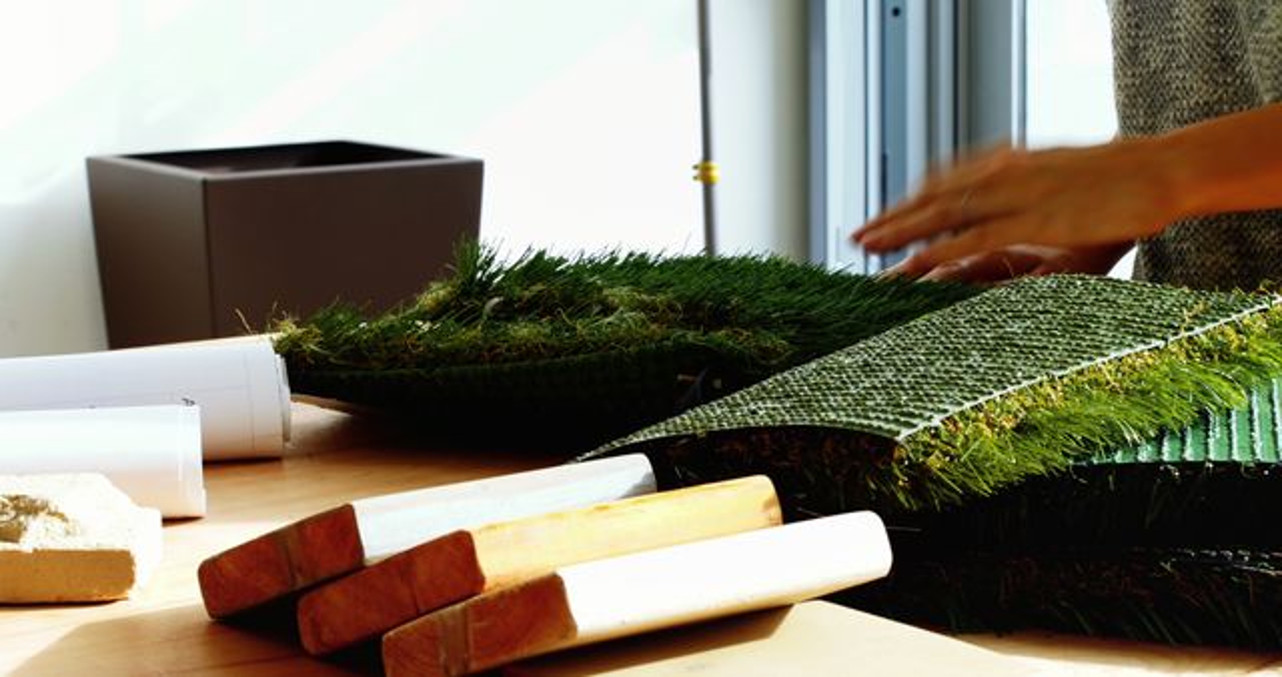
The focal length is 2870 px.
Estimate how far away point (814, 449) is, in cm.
112.3
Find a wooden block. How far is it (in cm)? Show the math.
Pixel: (523, 557)
Edges: (299, 617), (772, 489)
Size in pixels = √((772 - 299)² + (617 - 489)²) = 490 px
Physical size ≈ 17.7 cm
Depth = focal length · physical size / size in pixels = 2870 · 17.7 / 490 = 103.7 cm
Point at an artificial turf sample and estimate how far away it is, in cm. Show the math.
Pixel: (589, 341)
Edges: (289, 371), (974, 293)
Size in pixels = √((974 - 289)² + (371 - 293)²) = 689 px
Physical size ≈ 33.7 cm
Depth = focal length · physical size / size in pixels = 2870 · 33.7 / 689 = 140.4 cm
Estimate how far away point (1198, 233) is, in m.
1.821
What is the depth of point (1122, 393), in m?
1.168
